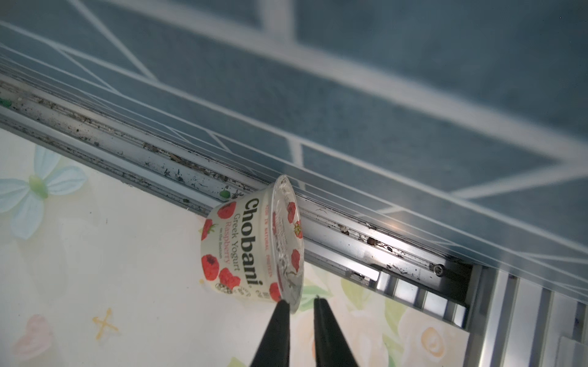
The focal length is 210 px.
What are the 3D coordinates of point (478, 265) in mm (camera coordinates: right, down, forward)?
(185, 72, 211)

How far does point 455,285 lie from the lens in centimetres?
21.4

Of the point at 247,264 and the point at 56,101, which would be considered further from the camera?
the point at 56,101

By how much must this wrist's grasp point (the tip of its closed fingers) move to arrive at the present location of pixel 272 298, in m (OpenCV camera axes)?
(-0.016, 0.011, 0.030)

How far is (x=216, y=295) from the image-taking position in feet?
0.64

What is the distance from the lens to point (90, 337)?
7.67 inches

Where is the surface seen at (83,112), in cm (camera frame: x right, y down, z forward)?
(-25.9, -8.8, 25.0)

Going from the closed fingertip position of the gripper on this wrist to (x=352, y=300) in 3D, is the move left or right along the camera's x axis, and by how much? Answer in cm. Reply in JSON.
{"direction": "right", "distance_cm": 5.1}

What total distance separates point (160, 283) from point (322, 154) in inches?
8.09

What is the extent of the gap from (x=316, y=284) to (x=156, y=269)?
157mm

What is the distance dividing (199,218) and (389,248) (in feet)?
0.66

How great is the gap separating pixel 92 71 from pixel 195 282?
170 mm

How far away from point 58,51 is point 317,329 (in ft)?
0.62

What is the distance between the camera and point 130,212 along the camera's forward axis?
0.22 meters

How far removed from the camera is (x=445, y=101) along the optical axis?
0.04m

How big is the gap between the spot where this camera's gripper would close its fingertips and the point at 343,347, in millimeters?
33

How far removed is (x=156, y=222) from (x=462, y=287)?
323 mm

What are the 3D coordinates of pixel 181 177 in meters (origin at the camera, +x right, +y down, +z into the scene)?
(-0.132, -0.013, 0.236)

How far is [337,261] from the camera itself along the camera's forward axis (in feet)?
0.69

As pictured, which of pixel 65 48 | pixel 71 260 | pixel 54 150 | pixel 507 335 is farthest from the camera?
pixel 54 150

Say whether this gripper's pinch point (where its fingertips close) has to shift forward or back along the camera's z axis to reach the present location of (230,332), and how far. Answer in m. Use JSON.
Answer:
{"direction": "forward", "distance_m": 0.094}

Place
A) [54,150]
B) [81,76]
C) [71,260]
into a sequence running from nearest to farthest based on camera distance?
[81,76] < [71,260] < [54,150]

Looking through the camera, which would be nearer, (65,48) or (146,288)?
(65,48)

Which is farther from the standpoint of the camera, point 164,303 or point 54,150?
point 54,150

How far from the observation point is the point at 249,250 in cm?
12.3

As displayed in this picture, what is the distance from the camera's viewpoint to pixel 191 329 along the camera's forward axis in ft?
0.63

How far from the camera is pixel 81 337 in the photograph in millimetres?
195
